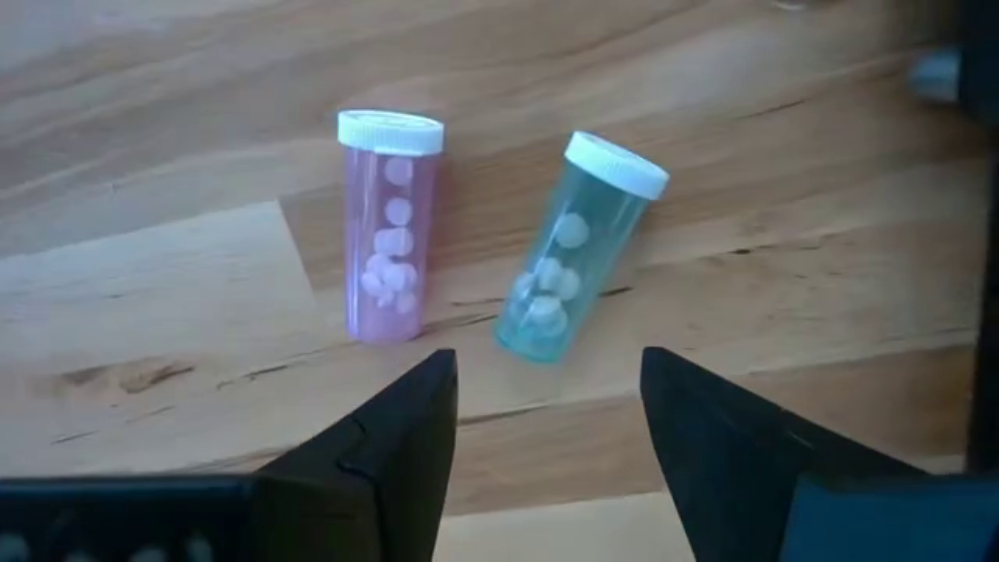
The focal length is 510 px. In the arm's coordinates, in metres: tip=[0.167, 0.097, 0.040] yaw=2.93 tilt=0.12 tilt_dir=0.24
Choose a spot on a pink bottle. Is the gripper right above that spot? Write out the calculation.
Pink bottle: pixel (384, 222)
Going straight down, the gripper lands at: (561, 289)
Gap right in the image ≈ -0.049 m
Gap up in the image ≈ 0.020 m
Image right, in the arm's axes = (cos(yaw), sin(yaw)) = (cos(2.93), sin(2.93)) = (-0.978, 0.210)
Image up, in the arm's axes = (-sin(yaw), cos(yaw)) = (-0.210, -0.978)
Move = gap right × image right + gap up × image up = -0.049 × (-0.978, 0.210) + 0.020 × (-0.210, -0.978) = (0.044, -0.030) m
Target = tip + move = (0.167, 0.097) + (0.044, -0.030) = (0.211, 0.067) m
Length of the move = √(0.044² + (-0.030)²) = 0.053 m
Lined up (within 0.02 m)? 0.053 ≥ 0.02, so no
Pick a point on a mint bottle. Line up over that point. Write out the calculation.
Mint bottle: pixel (576, 244)
Going straight down, the gripper lands at: (561, 289)
Gap right in the image ≈ 0.004 m
Gap up in the image ≈ 0.014 m
Image right, in the arm's axes = (cos(yaw), sin(yaw)) = (cos(2.93), sin(2.93)) = (-0.978, 0.210)
Image up, in the arm's axes = (-sin(yaw), cos(yaw)) = (-0.210, -0.978)
Move = gap right × image right + gap up × image up = 0.004 × (-0.978, 0.210) + 0.014 × (-0.210, -0.978) = (-0.007, -0.013) m
Target = tip + move = (0.167, 0.097) + (-0.007, -0.013) = (0.160, 0.084) m
Length of the move = √((-0.007)² + (-0.013)²) = 0.015 m
Lined up before moving (within 0.02 m)? 0.015 < 0.02, so yes
